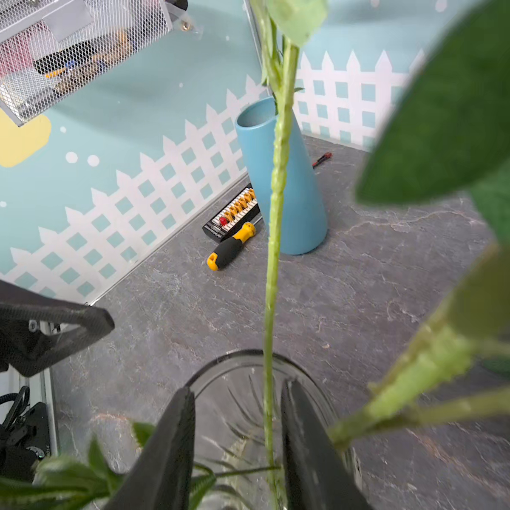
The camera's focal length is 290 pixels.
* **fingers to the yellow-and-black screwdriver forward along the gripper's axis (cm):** 39
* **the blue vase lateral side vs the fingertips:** right
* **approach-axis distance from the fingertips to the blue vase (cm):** 33
